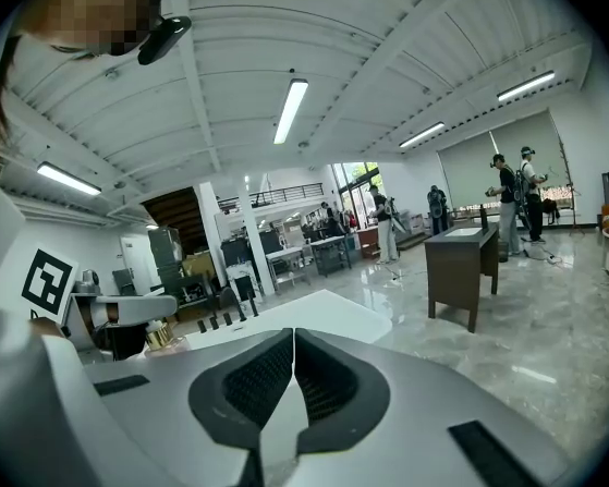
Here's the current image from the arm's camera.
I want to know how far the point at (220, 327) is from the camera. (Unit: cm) Looks like 102.9 centimeters.
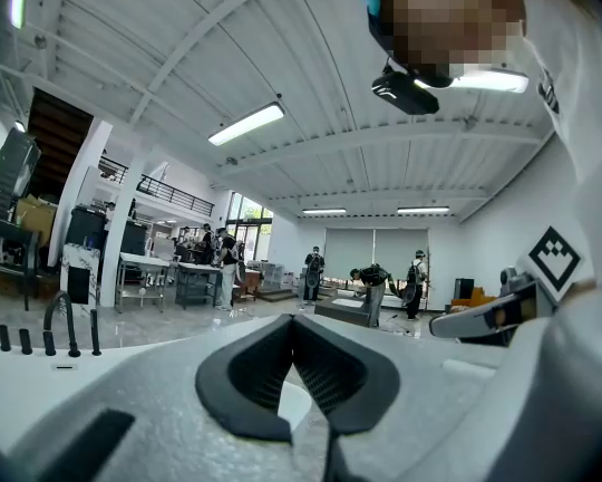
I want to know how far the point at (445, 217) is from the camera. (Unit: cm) Looks like 450.8 centimeters.
